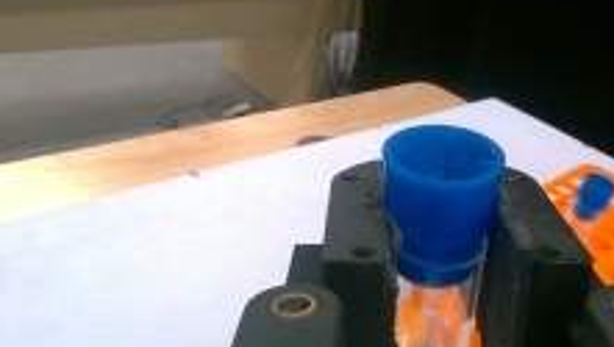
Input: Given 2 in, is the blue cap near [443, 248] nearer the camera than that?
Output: No
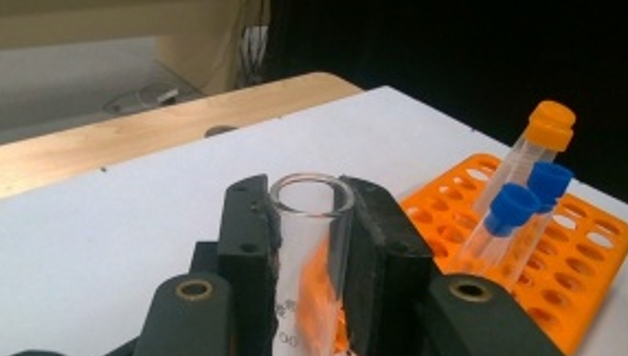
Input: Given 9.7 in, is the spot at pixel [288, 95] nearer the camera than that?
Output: No
